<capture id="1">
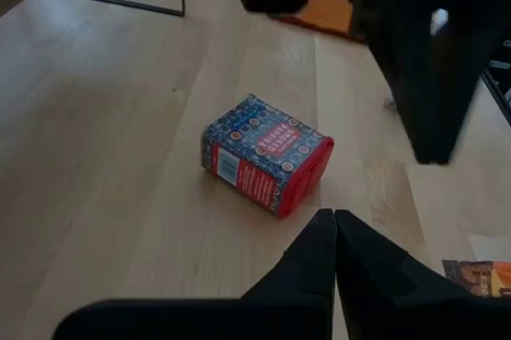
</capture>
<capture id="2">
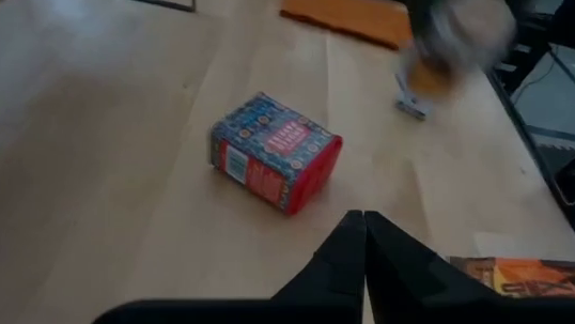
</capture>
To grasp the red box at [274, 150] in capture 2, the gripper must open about 9 cm.
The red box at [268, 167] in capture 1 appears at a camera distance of 24 cm.
